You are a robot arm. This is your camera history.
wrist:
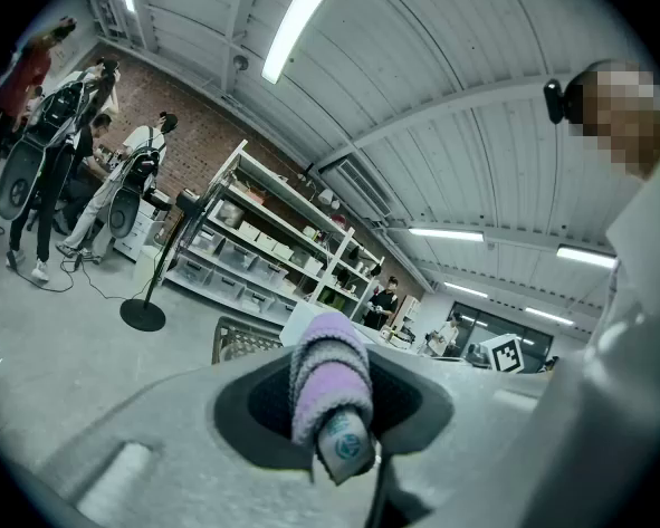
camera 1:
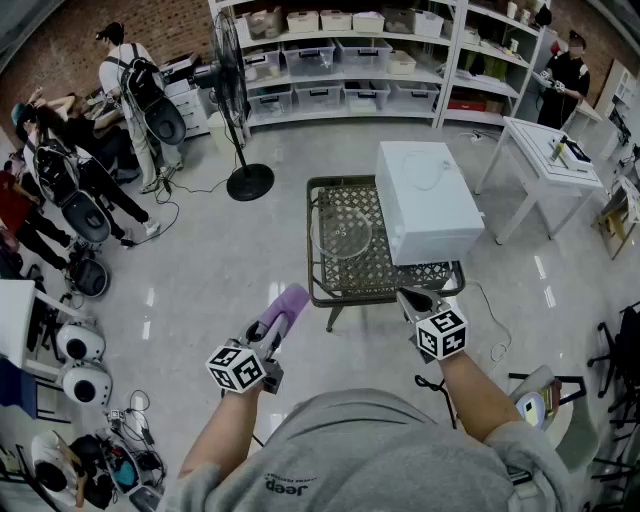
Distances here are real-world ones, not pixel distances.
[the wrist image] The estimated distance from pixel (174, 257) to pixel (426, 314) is 637 centimetres.
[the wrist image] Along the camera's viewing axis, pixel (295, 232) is 220 centimetres out.
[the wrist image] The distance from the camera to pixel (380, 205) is 274 centimetres.
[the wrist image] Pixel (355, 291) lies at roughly 319 centimetres from the camera.
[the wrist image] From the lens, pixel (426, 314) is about 508 centimetres away.
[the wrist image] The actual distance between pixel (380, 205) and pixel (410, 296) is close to 345 centimetres.
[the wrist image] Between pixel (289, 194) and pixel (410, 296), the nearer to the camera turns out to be pixel (289, 194).
